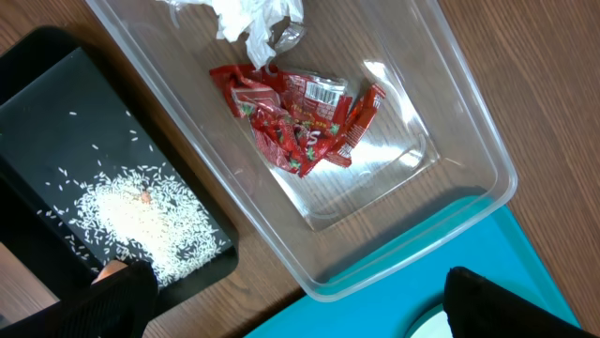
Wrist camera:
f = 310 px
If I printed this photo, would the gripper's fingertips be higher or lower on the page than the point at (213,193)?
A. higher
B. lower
B. lower
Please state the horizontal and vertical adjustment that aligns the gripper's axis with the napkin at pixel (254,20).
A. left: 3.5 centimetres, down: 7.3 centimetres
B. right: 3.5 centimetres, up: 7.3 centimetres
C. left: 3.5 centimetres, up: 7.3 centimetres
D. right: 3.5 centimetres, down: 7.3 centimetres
C. left: 3.5 centimetres, up: 7.3 centimetres
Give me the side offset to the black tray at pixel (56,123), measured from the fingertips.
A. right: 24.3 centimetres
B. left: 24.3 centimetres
B. left: 24.3 centimetres
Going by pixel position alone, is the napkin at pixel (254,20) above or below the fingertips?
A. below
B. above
B. above
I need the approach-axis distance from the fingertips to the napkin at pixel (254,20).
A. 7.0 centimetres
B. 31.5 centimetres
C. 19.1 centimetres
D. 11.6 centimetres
C. 19.1 centimetres
